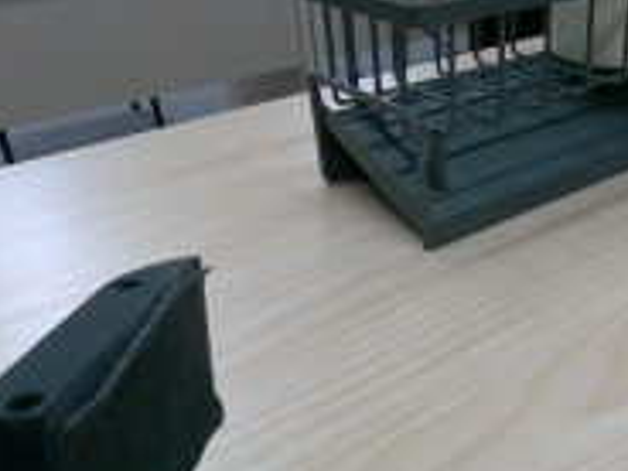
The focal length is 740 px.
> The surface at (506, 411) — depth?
around 0.224 meters
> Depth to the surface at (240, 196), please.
around 0.390 meters
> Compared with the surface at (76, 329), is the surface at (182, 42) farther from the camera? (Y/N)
Y
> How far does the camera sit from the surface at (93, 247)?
around 0.359 meters
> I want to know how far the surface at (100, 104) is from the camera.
around 1.654 meters
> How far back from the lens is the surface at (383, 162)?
around 0.337 meters
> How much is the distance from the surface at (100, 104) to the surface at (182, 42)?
around 0.217 meters
